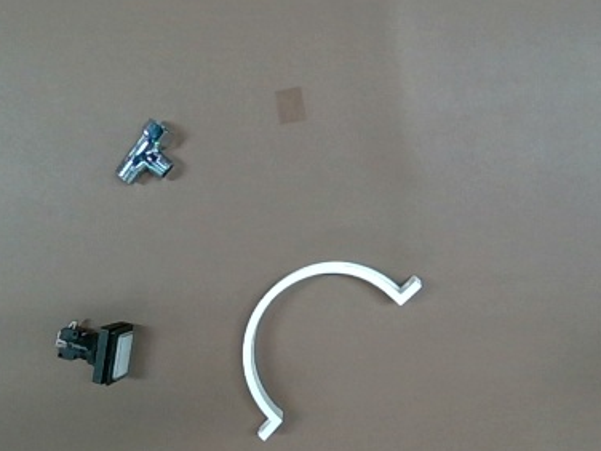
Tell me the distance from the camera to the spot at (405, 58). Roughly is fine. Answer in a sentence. That's 0.55 m.
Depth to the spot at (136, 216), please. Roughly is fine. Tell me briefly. 0.57 m from the camera.
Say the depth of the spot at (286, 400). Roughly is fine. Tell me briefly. Somewhere near 0.57 m.
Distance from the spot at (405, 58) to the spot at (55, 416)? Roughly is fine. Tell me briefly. ~0.46 m
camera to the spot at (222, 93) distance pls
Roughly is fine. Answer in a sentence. Its depth is about 0.56 m.
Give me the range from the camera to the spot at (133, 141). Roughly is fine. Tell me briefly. 0.56 m from the camera.
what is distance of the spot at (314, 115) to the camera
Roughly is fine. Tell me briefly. Looks like 0.56 m.
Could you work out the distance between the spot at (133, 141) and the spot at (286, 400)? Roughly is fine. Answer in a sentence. The distance is about 0.27 m.
